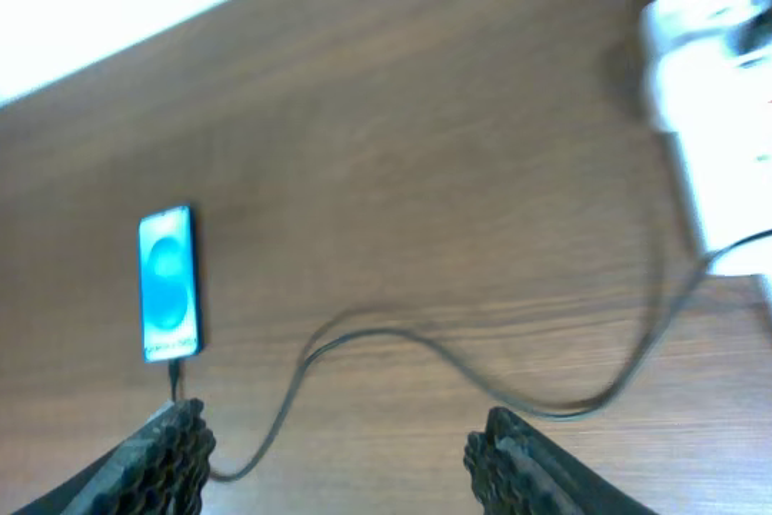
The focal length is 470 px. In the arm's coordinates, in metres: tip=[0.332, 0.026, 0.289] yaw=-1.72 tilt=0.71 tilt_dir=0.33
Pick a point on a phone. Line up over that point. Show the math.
Phone: at (170, 306)
Spot straight below the gripper: (486, 366)
Error right in the image ≈ -0.315 m
Error up in the image ≈ 0.054 m
Image right, in the arm's axes = (cos(yaw), sin(yaw)) = (cos(-1.72), sin(-1.72)) = (-0.149, -0.989)
Image up, in the arm's axes = (-sin(yaw), cos(yaw)) = (0.989, -0.149)
Move = error right * image right + error up * image up = -0.315 * (-0.149, -0.989) + 0.054 * (0.989, -0.149) = (0.100, 0.303) m
Target = tip + move = (0.332, 0.026) + (0.100, 0.303) = (0.432, 0.329) m
Length of the move = sqrt(0.100^2 + 0.303^2) = 0.319 m
Lined up to begin with (within 0.02 m)? 0.319 >= 0.02, so no
